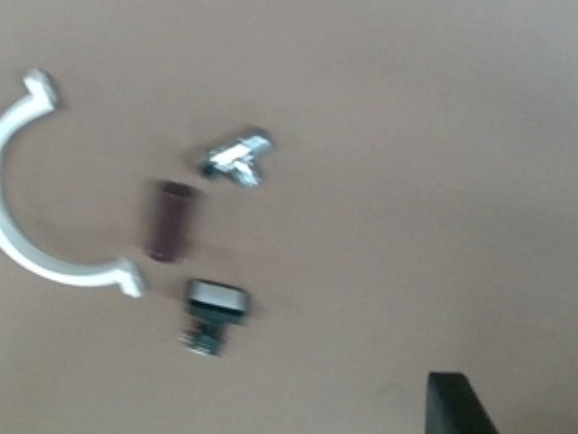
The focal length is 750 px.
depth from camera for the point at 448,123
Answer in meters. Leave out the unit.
0.609

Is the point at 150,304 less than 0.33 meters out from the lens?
no

